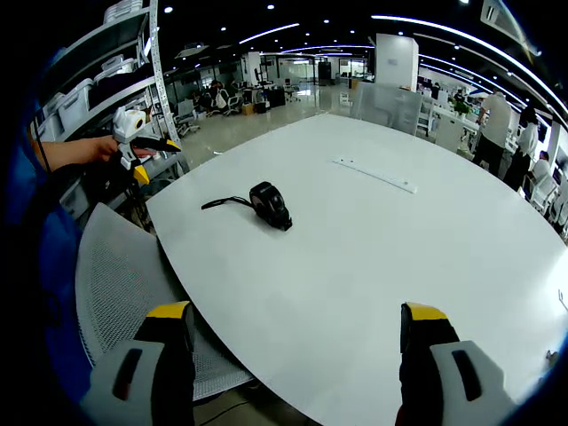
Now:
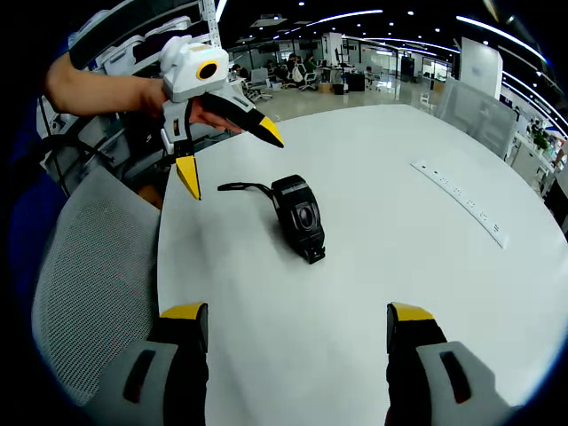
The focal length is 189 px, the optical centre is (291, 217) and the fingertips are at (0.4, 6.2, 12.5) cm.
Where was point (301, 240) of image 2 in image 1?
[277, 217]
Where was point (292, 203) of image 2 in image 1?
[268, 196]
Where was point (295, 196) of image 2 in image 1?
[269, 192]
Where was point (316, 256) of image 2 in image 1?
[287, 225]
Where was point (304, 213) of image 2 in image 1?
[276, 199]
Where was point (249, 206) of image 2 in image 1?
[231, 213]
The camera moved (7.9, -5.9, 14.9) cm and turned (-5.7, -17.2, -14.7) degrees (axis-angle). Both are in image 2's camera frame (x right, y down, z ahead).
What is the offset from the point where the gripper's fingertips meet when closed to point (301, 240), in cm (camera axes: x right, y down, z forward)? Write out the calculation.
In image 1: (277, 217)
Lens distortion: small
Corrected for the turn = (277, 217) rotated by (5.7, 17.2, 14.7) degrees = (337, 202)
Disparity in y = 202 - 240 = -38 px
Pixels from centre = 202 - 217 = -15 px
Depth = (focal length * move down - pixels from centre * move ahead) / disparity = (189 * (-5.9) - (-15) * 14.9) / (-38) = (-1115.1 - (-223.5)) / (-38) = -891.6 / (-38) = 23.5 cm
Right of the camera = (x - centre x) * depth / focal length = (301 - 291) * 23.5 / 189 = 1.2 cm
Down from the camera = (y - centre y) * depth / focal length = (240 - 217) * 23.5 / 189 = 2.9 cm
From the fingertips = (right, down, depth) - fingertips = (1.2, 2.9, 23.5) - (0.4, 6.2, 12.5) = (0.8, -3.3, 11.0) cm
Is that point where the fingertips would close? no
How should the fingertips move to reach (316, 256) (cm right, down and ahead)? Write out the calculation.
In image 1: (287, 225)
Lens distortion: small
Corrected for the turn = (287, 225) rotated by (5.7, 17.2, 14.7) degrees = (345, 212)
Disparity in y = 212 - 256 = -44 px
Pixels from centre = 212 - 217 = -5 px
Depth = (focal length * move down - pixels from centre * move ahead) / disparity = (189 * (-5.9) - (-5) * 14.9) / (-44) = (-1115.1 - (-74.5)) / (-44) = -1040.6 / (-44) = 23.6 cm
Right of the camera = (x - centre x) * depth / focal length = (316 - 291) * 23.6 / 189 = 3.1 cm
Down from the camera = (y - centre y) * depth / focal length = (256 - 217) * 23.6 / 189 = 4.9 cm
From the fingertips = (right, down, depth) - fingertips = (3.1, 4.9, 23.6) - (0.4, 6.2, 12.5) = (2.7, -1.3, 11.1) cm
Is that point where the fingertips would close? no
